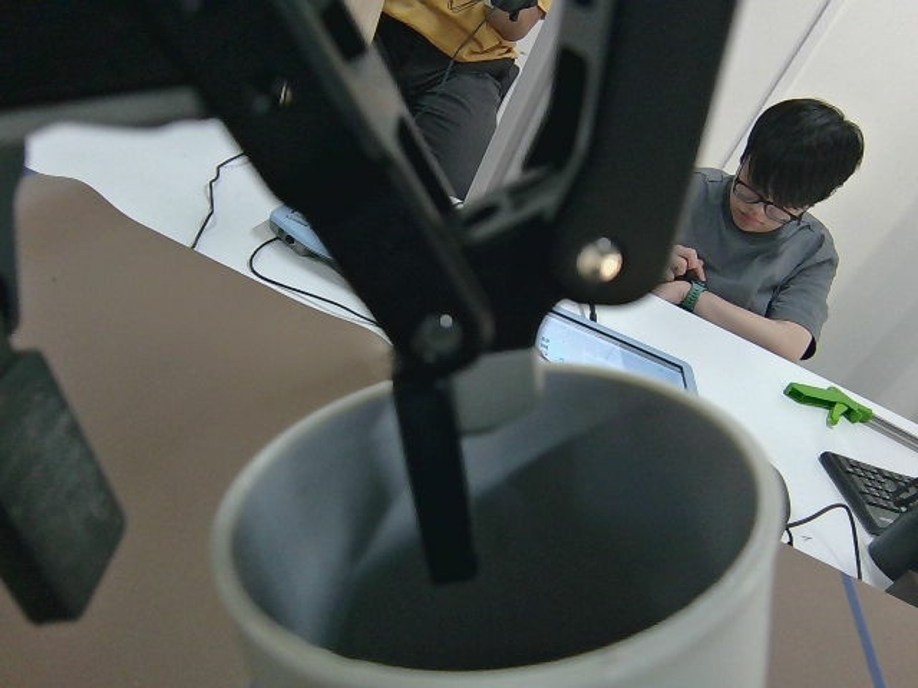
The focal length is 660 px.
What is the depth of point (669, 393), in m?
0.12
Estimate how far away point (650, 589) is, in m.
0.14
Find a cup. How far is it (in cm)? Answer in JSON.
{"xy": [626, 508], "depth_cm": 13.7}
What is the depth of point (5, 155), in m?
0.10
